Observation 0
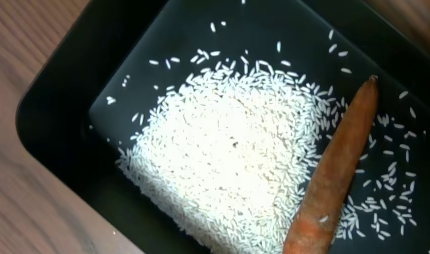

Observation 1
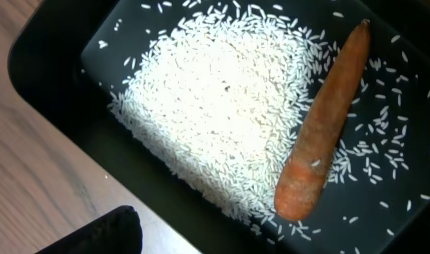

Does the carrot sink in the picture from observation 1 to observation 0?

Yes

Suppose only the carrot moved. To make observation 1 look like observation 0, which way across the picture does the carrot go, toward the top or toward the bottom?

Toward the bottom

